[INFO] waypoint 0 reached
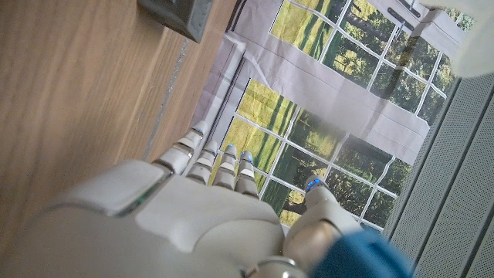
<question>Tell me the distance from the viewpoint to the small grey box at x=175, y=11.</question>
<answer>roughly 6.9 in</answer>
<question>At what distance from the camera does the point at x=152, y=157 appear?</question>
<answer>roughly 14.9 in</answer>
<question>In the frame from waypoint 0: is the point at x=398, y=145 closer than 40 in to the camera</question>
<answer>yes</answer>
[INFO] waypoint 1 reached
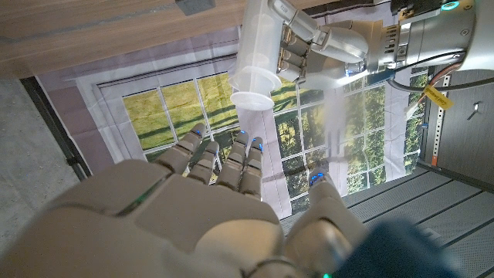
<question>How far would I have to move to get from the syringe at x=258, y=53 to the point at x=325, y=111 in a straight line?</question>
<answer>roughly 26.0 in</answer>
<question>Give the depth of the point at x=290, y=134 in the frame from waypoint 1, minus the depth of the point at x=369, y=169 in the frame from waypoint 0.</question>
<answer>4.9 in</answer>
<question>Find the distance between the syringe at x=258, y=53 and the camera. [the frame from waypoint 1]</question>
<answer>roughly 7.6 in</answer>
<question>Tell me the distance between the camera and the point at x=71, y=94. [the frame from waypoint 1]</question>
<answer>roughly 22.4 in</answer>
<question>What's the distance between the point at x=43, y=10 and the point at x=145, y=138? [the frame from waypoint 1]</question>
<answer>roughly 16.4 in</answer>
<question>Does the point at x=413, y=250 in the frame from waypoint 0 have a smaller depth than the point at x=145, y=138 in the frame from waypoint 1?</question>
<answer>no</answer>
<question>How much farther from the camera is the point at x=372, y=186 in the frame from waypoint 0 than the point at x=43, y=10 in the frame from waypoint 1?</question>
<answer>14.9 in</answer>
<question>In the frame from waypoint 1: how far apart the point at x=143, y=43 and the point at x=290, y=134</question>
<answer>roughly 24.0 in</answer>
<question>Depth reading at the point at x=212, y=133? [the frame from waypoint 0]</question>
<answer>roughly 22.9 in</answer>
